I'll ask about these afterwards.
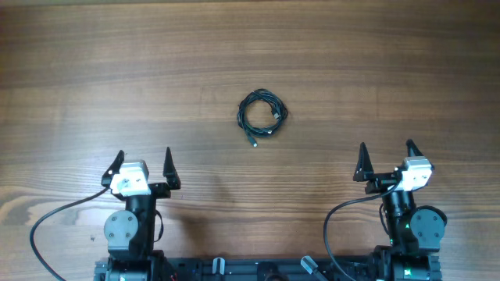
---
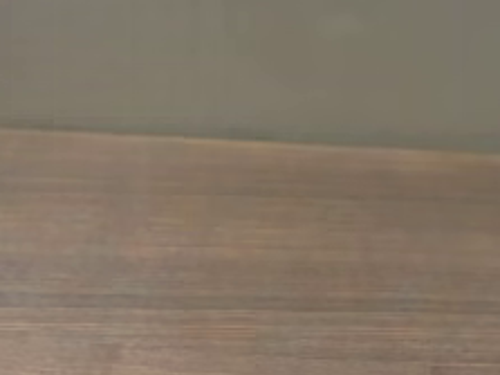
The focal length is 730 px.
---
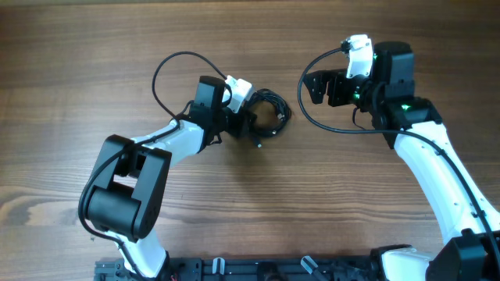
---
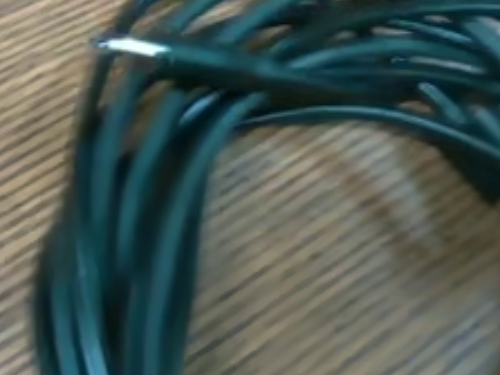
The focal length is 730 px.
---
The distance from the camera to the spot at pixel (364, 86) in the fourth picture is 13.1 cm.
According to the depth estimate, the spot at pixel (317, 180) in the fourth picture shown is 13.8 cm from the camera.
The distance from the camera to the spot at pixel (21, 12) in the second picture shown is 60.4 cm.
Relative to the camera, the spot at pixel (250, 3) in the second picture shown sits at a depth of 59.1 cm.
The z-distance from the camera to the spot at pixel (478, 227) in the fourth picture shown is 14.4 cm.
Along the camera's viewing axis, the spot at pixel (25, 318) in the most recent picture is 11.5 cm out.
